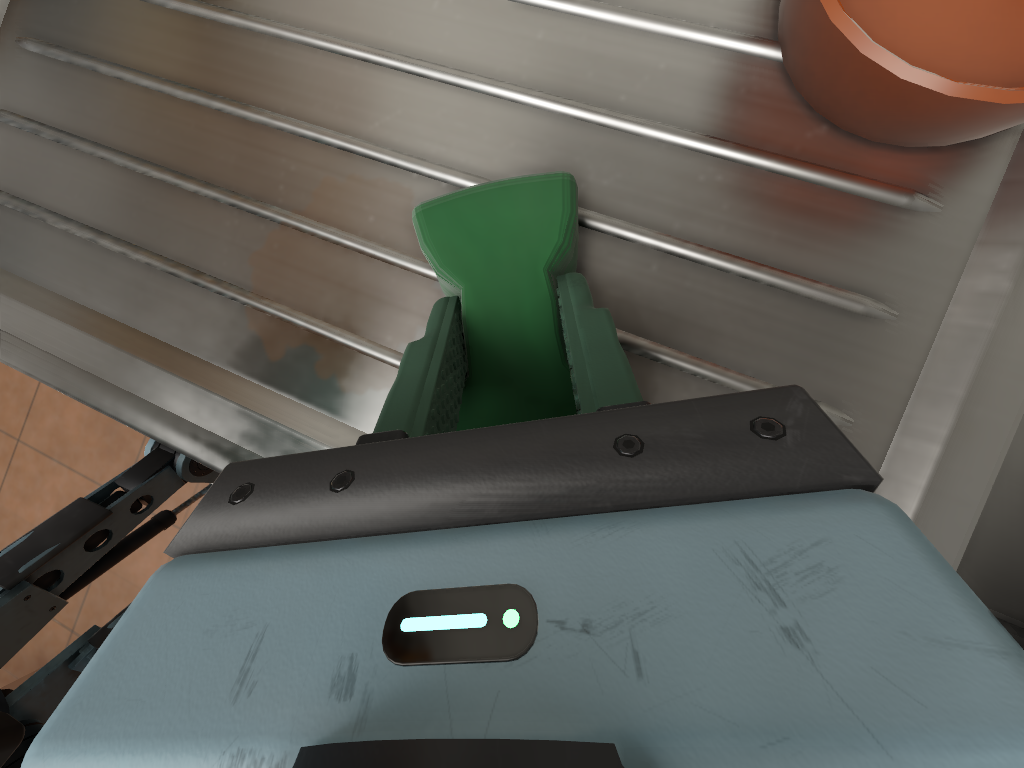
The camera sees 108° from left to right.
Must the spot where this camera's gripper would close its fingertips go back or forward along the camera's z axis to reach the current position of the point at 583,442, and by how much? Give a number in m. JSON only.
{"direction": "back", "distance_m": 0.088}

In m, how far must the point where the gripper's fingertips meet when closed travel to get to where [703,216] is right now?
0.091

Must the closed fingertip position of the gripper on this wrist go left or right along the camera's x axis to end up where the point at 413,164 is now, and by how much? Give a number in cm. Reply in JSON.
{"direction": "left", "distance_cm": 4.6}

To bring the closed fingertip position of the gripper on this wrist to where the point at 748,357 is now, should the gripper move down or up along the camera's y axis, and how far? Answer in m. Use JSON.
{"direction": "down", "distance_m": 0.020}

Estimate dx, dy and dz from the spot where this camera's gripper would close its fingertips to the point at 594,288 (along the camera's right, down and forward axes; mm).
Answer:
(36, -11, 14)

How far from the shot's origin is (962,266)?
14.3 centimetres

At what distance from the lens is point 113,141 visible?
206 millimetres

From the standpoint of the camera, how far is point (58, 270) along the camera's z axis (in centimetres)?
20.8

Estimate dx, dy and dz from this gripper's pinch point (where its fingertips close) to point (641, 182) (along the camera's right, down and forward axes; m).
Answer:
(0.057, -0.057, 0.012)

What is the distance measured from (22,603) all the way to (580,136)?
2.862ft

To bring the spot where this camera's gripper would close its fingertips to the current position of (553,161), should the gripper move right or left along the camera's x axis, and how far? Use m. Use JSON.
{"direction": "right", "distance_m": 0.019}

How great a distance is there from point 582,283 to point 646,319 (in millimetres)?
44

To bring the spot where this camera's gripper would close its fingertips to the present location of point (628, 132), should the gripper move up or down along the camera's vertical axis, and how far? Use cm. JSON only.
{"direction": "up", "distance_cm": 8.0}

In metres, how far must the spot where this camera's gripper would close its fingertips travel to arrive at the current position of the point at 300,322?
0.108

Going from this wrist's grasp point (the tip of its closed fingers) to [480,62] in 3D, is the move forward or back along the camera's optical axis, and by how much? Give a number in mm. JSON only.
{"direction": "forward", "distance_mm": 26}

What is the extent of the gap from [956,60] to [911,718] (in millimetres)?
226

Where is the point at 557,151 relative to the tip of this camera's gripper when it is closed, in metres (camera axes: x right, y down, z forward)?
(0.021, -0.074, 0.019)

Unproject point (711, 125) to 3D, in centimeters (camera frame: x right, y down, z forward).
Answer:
(8.5, -11.0, 15.8)

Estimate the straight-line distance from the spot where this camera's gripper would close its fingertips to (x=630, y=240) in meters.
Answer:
0.061

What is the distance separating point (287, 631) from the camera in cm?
4.8
